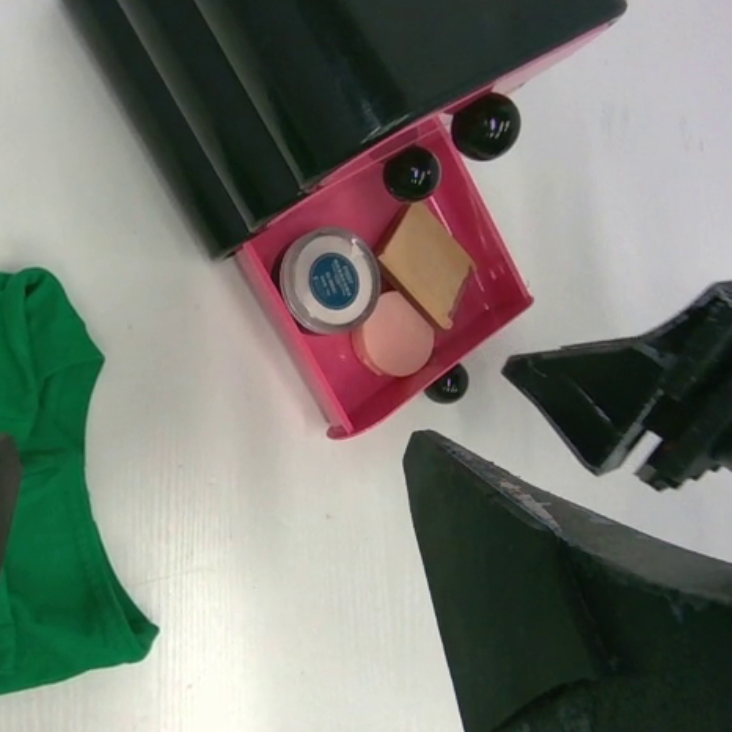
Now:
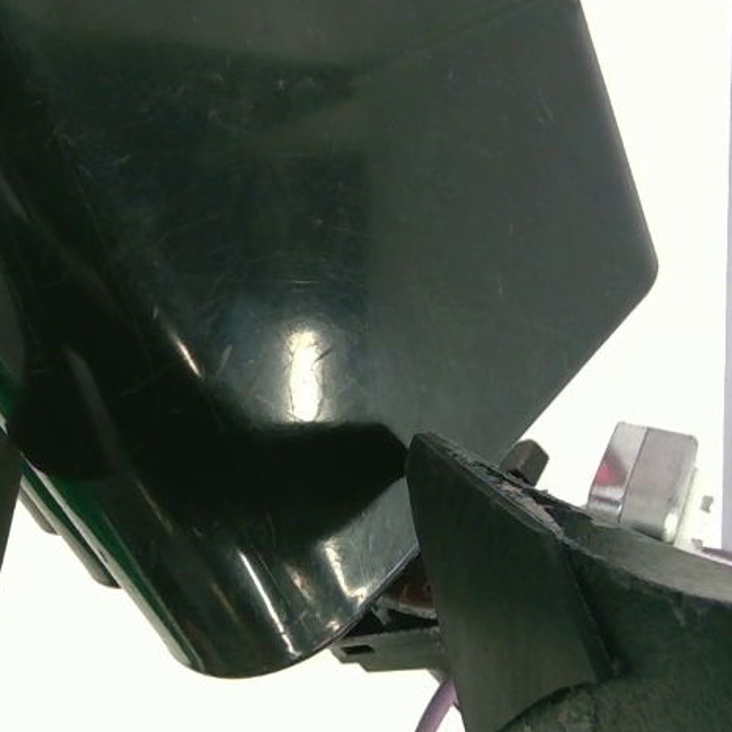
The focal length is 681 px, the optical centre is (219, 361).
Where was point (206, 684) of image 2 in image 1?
[327, 449]
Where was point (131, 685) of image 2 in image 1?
[268, 429]
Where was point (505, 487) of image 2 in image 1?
on the gripper
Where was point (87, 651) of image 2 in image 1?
[236, 390]
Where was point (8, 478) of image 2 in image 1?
on the gripper
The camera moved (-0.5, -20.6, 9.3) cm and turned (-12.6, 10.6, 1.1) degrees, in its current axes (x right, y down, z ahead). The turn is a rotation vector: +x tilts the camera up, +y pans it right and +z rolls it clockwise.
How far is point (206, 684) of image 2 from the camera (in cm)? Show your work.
In image 1: (327, 449)
Lens distortion: small
With the camera's turn undone = (327, 449) rotated by (12.6, -10.6, -1.1) degrees = (200, 297)
Shift in y = 297 - 684 = -387 px
Pixels from centre = 297 - 361 = -64 px
Depth = (focal length * move down - pixels from centre * move ahead) / shift = (681 * (-20.6) - (-64) * 9.3) / (-387) = (-14028.6 - (-595.2)) / (-387) = -13433.4 / (-387) = 34.7 cm
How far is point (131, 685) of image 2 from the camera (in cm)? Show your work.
In image 1: (268, 429)
Lens distortion: small
With the camera's turn undone = (268, 429) rotated by (12.6, -10.6, -1.1) degrees = (141, 278)
Shift in y = 278 - 685 = -407 px
Pixels from centre = 278 - 361 = -83 px
Depth = (focal length * move down - pixels from centre * move ahead) / shift = (681 * (-20.6) - (-83) * 9.3) / (-407) = (-14028.6 - (-771.9)) / (-407) = -13256.7 / (-407) = 32.6 cm
